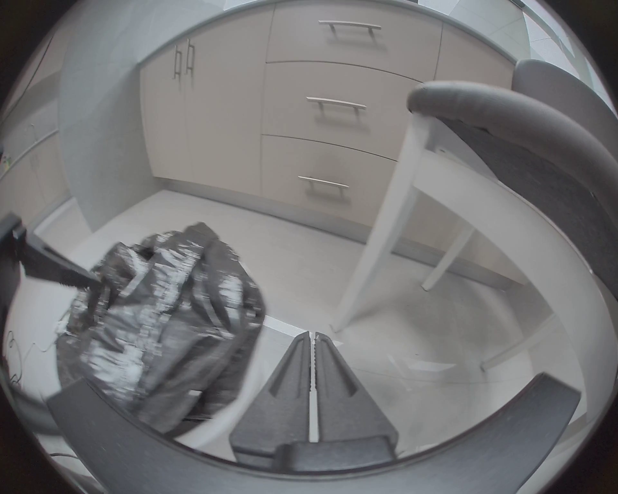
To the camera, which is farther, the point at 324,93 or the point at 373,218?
the point at 373,218

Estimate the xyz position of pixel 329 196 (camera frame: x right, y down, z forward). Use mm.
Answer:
(65, -166, 522)

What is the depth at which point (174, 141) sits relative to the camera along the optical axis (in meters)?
0.541

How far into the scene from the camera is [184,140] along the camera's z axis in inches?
20.75

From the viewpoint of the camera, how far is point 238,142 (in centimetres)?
48.9

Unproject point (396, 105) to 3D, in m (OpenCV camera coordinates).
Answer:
(0.217, -0.353, 0.305)

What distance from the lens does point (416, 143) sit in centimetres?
12.6

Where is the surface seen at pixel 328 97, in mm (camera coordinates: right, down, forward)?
(50, -390, 343)

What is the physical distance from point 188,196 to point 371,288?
0.998 meters

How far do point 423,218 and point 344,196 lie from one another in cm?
26.3

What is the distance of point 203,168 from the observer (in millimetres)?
593

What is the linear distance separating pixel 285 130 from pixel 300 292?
47.1cm

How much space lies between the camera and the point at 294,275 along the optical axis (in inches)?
19.13

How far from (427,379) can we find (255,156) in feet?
2.675

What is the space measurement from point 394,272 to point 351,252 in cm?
17.2

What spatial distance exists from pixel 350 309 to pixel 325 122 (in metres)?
0.468

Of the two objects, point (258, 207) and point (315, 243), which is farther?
point (258, 207)

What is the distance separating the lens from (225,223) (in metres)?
0.632

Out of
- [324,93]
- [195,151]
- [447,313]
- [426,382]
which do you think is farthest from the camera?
[195,151]

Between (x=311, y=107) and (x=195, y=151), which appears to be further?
(x=195, y=151)

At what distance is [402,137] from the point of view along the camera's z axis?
0.352 metres

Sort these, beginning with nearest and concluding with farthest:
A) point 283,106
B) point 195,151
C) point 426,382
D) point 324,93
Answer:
1. point 426,382
2. point 324,93
3. point 283,106
4. point 195,151

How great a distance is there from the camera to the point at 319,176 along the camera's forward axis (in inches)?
19.35
